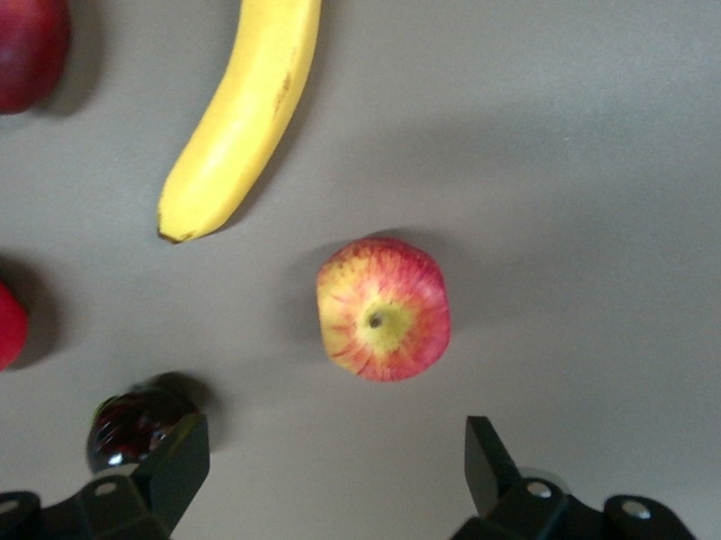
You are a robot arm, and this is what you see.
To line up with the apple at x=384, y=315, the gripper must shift right.
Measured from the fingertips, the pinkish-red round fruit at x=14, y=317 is twenty centimetres away.
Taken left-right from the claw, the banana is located five centimetres to the left.
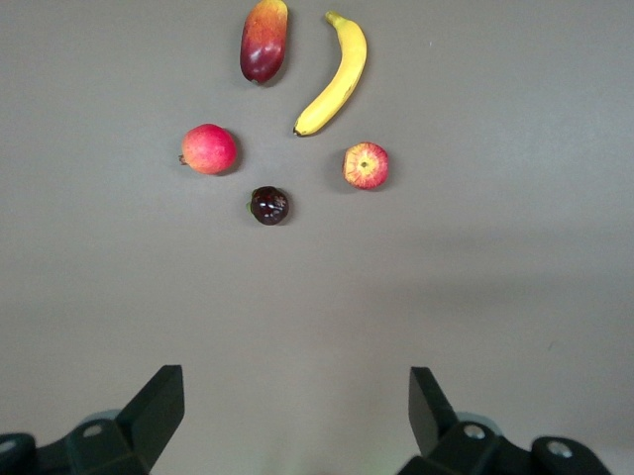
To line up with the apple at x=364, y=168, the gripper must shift right.
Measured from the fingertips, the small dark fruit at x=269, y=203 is forty-four centimetres away.
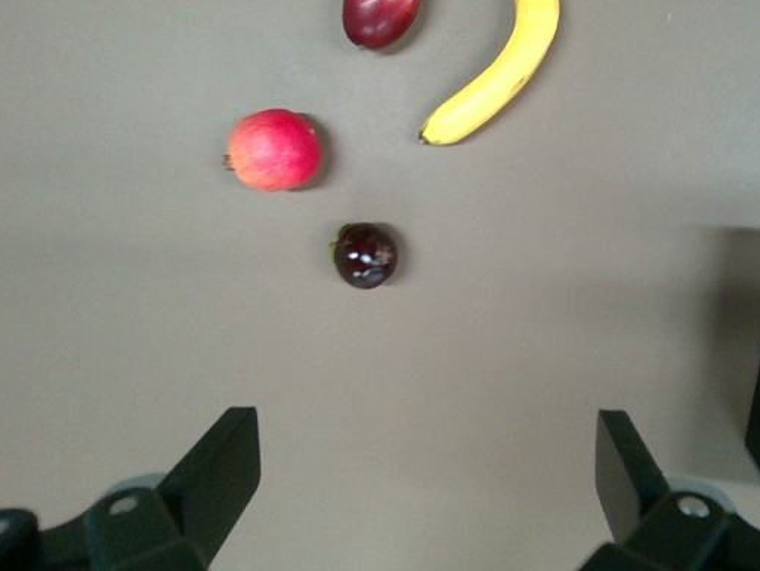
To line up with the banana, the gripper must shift right.
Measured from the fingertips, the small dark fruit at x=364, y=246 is thirty-six centimetres away.
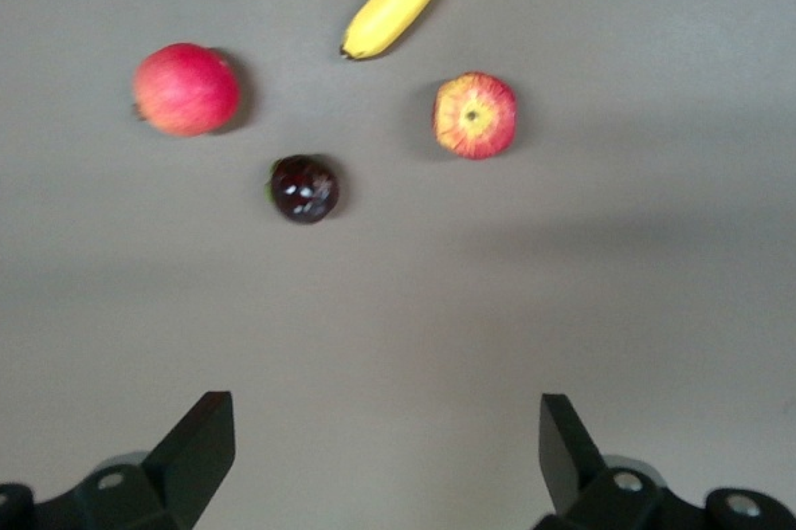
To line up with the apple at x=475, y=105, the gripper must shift right.
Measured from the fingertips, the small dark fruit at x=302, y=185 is thirty centimetres away.
